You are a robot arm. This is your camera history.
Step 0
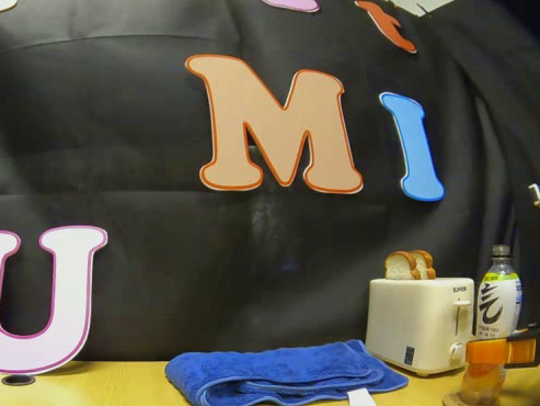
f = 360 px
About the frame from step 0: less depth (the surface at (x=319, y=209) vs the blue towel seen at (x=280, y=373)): blue towel seen at (x=280, y=373)
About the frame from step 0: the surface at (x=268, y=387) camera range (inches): 15.3
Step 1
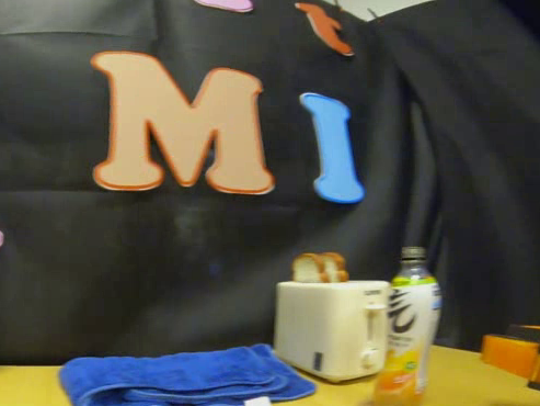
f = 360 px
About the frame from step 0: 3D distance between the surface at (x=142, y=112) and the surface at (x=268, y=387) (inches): 22.0
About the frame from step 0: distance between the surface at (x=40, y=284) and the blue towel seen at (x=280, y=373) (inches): 17.6
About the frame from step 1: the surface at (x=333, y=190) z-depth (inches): 33.2
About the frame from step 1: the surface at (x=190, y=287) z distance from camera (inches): 24.7
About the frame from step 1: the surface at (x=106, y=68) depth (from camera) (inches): 21.9
